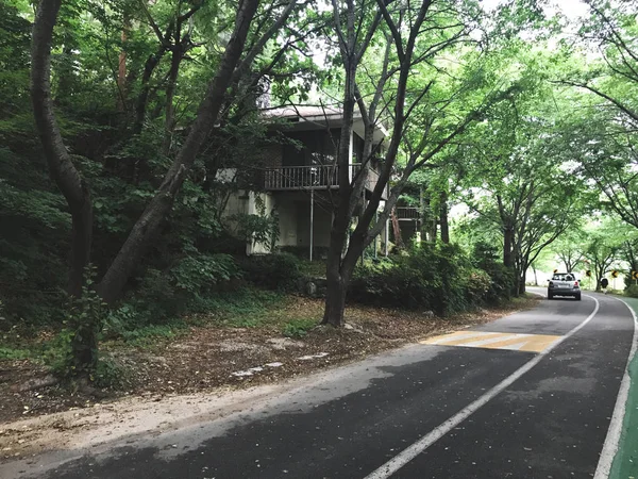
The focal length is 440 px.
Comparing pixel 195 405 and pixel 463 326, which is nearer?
pixel 195 405

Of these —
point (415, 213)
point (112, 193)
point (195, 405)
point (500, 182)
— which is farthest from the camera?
point (415, 213)

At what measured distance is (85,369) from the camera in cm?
568

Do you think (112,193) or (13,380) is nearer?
(13,380)

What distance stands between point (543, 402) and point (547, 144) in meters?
14.2

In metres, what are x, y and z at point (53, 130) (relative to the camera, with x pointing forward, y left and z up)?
(5.21, 3.12, 1.28)

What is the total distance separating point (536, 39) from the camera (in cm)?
1152

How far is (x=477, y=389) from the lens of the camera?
6332 millimetres

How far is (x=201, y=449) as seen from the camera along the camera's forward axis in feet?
13.5

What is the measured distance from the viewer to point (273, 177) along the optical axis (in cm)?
1886

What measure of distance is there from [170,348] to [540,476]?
6.39 metres

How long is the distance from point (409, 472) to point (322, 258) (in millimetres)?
16448

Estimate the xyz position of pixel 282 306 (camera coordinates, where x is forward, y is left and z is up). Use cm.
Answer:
(1399, 116, -210)

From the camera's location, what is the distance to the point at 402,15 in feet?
32.4

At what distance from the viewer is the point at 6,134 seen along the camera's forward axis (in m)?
8.66

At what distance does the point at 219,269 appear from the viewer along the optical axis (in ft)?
38.7

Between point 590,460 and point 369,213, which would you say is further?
point 369,213

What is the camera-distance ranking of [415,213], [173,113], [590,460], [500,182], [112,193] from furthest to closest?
1. [415,213]
2. [500,182]
3. [173,113]
4. [112,193]
5. [590,460]

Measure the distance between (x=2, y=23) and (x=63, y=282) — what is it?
5354 mm

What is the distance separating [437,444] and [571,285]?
97.9ft

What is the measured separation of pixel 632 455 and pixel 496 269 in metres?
19.5

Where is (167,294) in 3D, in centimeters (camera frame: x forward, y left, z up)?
(1020, 348, -126)

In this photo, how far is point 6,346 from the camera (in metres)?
6.93
